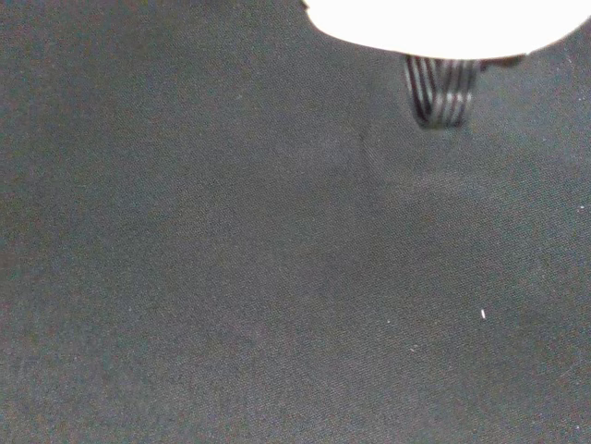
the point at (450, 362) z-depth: 21.7 cm
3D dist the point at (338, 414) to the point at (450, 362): 4.7 cm
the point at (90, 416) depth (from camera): 21.4 cm
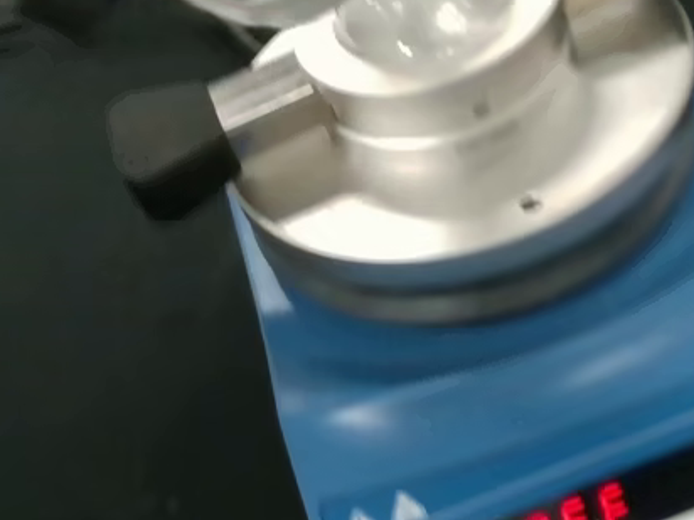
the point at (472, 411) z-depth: 28.1 cm
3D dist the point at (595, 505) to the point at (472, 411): 4.2 cm
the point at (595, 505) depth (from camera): 26.1 cm
